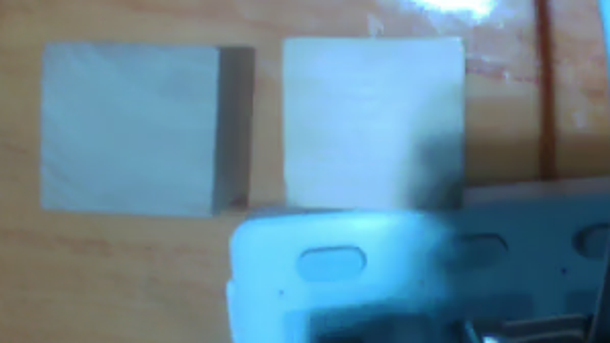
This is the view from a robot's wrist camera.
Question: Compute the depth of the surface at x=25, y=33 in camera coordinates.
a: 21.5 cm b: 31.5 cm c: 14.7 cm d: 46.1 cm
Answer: b

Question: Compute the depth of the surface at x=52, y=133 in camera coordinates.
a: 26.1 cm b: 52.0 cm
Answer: a

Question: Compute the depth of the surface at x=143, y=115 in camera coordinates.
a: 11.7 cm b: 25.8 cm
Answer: b

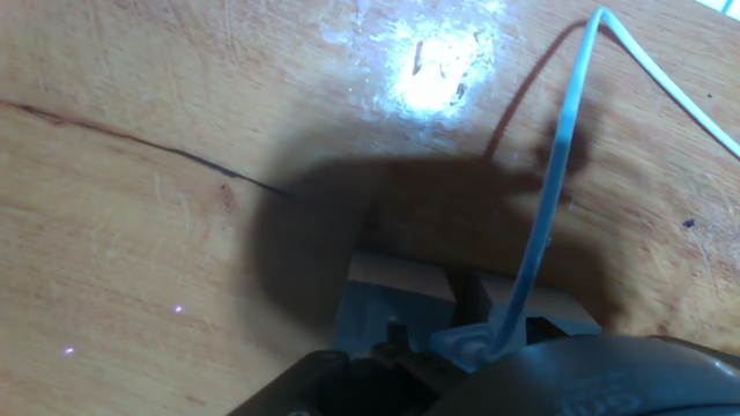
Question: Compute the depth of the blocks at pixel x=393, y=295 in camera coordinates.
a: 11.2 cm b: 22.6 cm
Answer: b

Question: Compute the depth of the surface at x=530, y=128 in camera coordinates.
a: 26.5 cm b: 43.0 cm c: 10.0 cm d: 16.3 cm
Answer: a

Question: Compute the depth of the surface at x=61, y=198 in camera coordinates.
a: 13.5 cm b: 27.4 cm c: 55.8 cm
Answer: b

